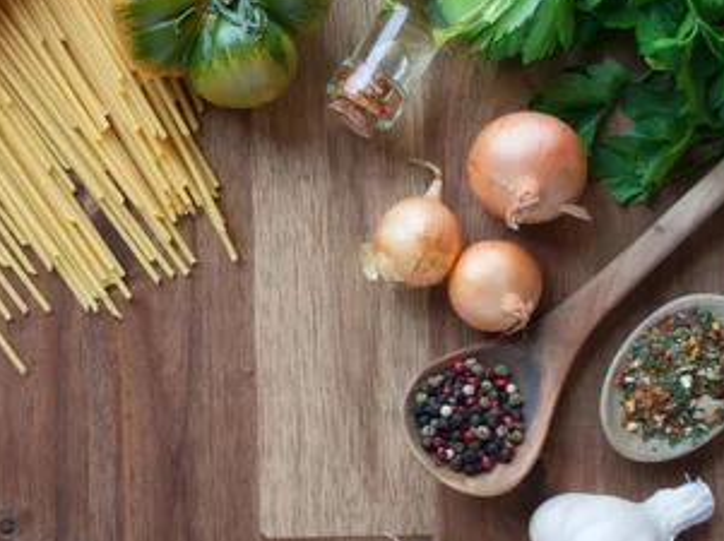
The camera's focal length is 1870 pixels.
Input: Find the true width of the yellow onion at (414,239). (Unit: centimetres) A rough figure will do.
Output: Close to 3 centimetres.
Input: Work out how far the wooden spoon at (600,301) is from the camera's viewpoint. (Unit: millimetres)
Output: It's roughly 658 millimetres from the lens.
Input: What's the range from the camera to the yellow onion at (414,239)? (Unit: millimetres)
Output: Its depth is about 646 millimetres.
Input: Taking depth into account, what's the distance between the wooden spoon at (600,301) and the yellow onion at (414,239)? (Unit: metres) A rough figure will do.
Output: It comes to 0.07 metres.
